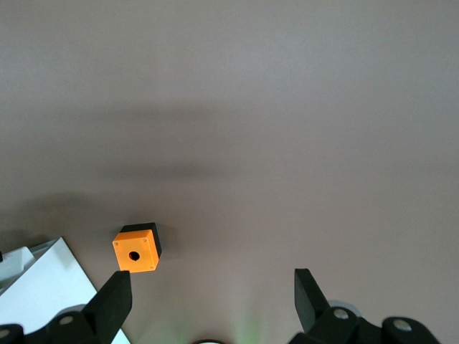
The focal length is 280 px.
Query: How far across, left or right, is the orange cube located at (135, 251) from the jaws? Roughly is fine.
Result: left by 18 cm
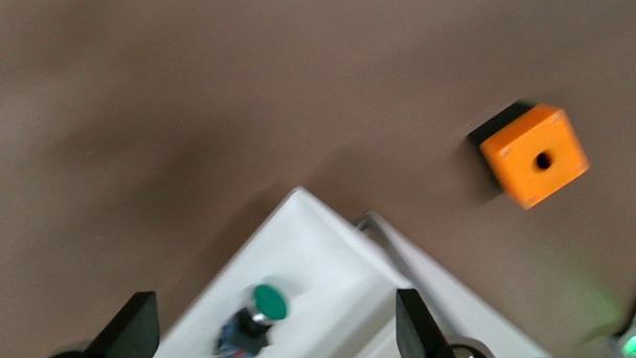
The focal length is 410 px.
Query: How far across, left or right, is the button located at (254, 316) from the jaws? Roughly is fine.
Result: left by 3 cm
